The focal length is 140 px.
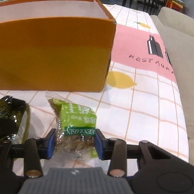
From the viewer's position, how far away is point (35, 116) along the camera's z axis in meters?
0.178

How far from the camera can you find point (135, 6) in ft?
10.656

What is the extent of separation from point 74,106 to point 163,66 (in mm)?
267

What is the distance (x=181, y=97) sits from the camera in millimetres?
264

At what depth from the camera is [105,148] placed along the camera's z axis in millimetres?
94

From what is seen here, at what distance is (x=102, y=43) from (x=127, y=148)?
122 mm

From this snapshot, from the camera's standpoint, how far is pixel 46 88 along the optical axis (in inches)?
8.14

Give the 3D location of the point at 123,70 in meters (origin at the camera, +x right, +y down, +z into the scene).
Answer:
(0.052, -0.051, 0.274)

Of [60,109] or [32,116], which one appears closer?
[60,109]

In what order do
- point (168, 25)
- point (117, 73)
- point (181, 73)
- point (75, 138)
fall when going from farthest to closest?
point (168, 25) → point (181, 73) → point (117, 73) → point (75, 138)

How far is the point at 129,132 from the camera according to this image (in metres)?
0.182

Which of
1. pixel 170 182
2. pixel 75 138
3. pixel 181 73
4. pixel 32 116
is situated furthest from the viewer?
pixel 181 73

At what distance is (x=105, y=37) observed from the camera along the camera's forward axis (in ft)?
0.513

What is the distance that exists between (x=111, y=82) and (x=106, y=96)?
3.7 centimetres

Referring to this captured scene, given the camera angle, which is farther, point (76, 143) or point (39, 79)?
point (39, 79)

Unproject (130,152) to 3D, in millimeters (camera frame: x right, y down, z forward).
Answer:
(23, 37, 89)

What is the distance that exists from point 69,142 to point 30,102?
10.7cm

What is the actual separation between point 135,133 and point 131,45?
0.263 m

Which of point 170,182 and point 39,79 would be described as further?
point 39,79

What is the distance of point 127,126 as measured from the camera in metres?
0.188

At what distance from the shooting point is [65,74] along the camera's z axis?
19.0cm

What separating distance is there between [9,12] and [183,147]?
463mm

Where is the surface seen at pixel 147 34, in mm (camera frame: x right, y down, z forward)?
(187, -221, 456)
